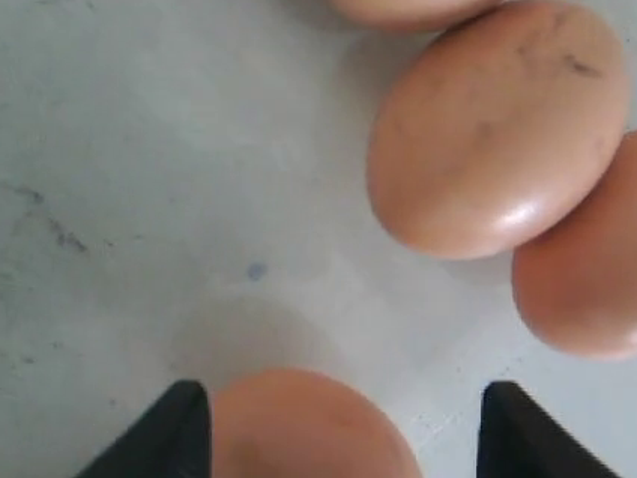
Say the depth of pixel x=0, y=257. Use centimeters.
It's about 16 cm away.
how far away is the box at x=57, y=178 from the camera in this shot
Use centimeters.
Maybe 15 cm.
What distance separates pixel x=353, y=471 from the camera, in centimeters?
I'd estimate 14 cm.
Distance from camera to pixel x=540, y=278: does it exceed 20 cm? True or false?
False
